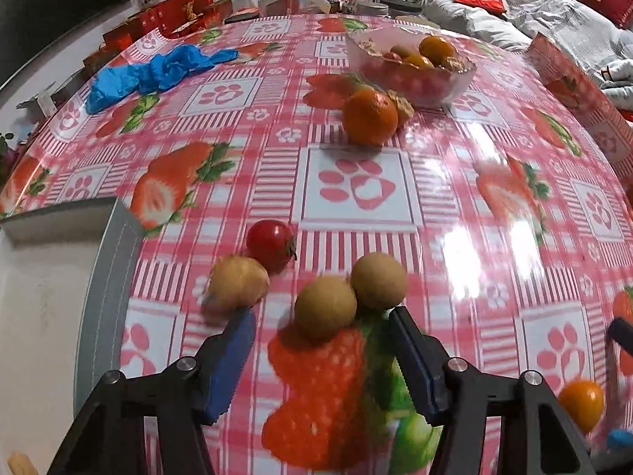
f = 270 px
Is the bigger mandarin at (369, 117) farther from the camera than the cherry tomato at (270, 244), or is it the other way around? bigger mandarin
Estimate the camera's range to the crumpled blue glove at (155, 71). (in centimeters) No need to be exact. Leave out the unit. 25
